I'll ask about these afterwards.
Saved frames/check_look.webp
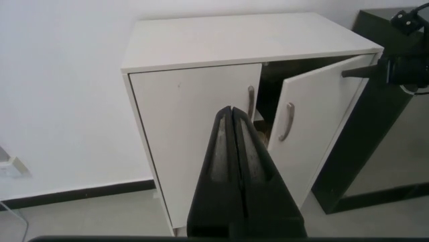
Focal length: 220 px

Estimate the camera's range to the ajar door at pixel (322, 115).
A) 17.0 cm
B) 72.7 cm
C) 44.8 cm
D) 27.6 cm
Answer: C
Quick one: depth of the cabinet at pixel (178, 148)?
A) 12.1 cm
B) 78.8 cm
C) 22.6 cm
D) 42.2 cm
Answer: D
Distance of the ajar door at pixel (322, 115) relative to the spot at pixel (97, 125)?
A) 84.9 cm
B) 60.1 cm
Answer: B
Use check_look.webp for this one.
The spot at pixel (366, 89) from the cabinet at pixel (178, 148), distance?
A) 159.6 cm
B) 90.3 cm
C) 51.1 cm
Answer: C
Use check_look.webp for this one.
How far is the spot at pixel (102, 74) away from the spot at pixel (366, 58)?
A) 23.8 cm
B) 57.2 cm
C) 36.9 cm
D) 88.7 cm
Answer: B
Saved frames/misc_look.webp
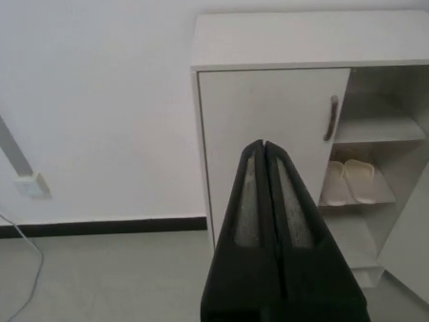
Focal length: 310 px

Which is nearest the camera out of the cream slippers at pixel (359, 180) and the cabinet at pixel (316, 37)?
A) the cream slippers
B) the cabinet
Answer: B
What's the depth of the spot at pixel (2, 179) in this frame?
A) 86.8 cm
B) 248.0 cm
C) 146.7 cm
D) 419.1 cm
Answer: A
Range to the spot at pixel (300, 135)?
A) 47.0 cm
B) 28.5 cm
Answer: A
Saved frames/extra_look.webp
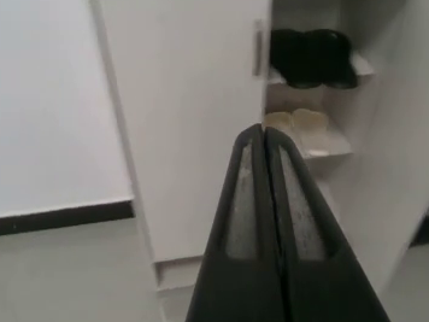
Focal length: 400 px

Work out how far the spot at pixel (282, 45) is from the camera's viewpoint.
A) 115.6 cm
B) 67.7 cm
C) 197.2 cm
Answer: B
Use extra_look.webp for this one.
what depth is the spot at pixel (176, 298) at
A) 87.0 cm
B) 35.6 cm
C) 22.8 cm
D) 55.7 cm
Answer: A
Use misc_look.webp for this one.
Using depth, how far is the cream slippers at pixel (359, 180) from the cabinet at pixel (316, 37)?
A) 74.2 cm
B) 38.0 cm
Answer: B
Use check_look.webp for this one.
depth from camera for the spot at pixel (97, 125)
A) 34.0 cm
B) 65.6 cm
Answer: B
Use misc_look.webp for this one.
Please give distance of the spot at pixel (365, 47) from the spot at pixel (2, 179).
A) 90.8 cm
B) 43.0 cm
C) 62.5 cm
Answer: A
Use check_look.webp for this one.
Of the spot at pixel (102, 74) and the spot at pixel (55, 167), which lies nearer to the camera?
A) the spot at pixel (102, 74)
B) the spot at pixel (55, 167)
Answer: A
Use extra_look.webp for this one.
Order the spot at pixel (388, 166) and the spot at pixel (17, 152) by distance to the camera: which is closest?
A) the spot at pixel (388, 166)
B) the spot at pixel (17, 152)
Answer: A
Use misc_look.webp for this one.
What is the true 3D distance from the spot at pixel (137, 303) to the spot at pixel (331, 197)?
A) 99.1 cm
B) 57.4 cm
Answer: B
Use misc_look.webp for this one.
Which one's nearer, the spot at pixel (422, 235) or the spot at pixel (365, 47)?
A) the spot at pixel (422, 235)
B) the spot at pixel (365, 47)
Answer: B
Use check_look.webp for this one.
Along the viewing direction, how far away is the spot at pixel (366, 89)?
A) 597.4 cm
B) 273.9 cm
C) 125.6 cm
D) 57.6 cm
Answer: D
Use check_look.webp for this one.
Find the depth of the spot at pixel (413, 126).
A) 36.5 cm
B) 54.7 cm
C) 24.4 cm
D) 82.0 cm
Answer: B
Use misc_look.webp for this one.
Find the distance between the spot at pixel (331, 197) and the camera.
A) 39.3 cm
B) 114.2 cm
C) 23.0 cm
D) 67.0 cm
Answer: D
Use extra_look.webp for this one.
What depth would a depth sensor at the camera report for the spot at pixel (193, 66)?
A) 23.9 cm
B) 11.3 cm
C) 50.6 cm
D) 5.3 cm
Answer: C
